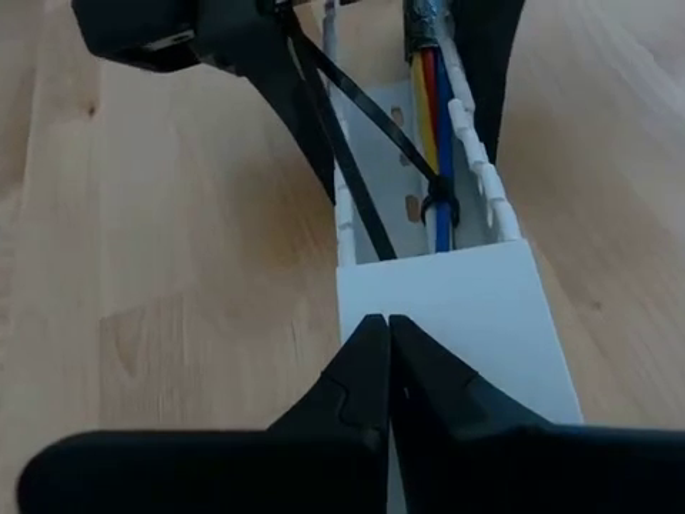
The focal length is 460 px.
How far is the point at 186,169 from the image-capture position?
0.196m

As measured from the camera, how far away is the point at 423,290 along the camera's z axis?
0.346 feet

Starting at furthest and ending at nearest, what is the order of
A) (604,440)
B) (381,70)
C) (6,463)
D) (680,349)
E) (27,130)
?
(27,130) → (381,70) → (6,463) → (680,349) → (604,440)

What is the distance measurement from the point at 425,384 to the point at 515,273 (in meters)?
0.044

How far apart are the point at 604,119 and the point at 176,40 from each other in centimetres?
14.3

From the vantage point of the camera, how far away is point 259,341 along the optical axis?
0.152 meters

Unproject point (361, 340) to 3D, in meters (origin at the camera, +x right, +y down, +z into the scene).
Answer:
(0.004, 0.016, 0.089)

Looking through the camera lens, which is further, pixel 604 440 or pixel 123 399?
pixel 123 399

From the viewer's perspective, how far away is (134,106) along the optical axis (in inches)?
8.90

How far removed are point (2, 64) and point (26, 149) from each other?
9.1 cm

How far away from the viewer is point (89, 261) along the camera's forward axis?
0.612ft

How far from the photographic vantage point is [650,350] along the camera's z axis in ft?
0.401

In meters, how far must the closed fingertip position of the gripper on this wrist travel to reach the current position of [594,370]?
0.061

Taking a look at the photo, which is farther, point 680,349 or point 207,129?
point 207,129

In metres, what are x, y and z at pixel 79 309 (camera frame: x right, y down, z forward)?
(-0.102, 0.020, 0.176)

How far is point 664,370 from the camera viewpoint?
0.120 meters

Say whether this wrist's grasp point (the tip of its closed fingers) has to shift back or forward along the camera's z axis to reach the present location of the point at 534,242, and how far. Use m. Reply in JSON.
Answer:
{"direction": "forward", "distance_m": 0.035}

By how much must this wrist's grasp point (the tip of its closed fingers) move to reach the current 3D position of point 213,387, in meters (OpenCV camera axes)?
(-0.051, 0.023, 0.039)

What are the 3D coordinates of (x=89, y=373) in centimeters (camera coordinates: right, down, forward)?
(-9.0, 4.2, 16.2)

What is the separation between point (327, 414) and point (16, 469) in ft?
0.490

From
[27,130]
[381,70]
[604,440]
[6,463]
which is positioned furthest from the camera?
[27,130]

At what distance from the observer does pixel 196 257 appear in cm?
17.4

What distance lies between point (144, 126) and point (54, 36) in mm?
127

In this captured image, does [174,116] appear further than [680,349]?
Yes

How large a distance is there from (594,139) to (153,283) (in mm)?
165

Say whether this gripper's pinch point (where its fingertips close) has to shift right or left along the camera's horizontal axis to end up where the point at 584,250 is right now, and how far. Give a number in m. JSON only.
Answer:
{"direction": "right", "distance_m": 0.064}

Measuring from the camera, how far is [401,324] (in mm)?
98
